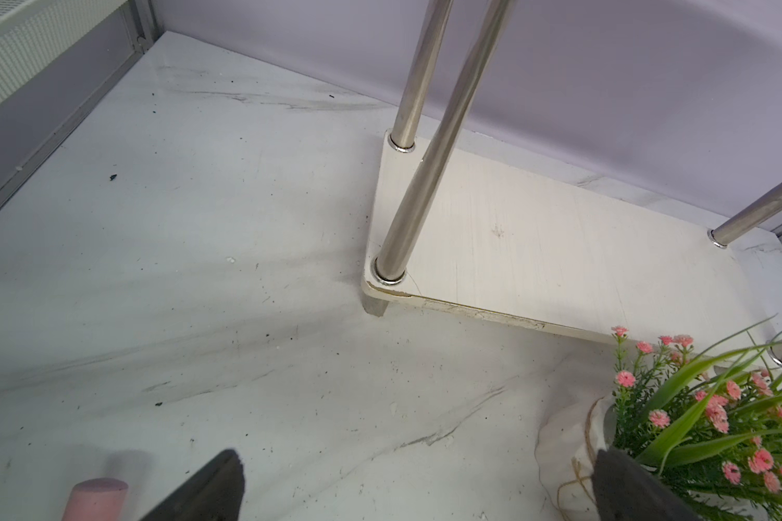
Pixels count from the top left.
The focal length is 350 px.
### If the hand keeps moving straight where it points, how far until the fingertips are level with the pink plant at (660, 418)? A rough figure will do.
9 cm ahead.

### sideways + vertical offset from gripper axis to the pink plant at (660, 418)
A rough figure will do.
Shift 14 cm right and 8 cm down.

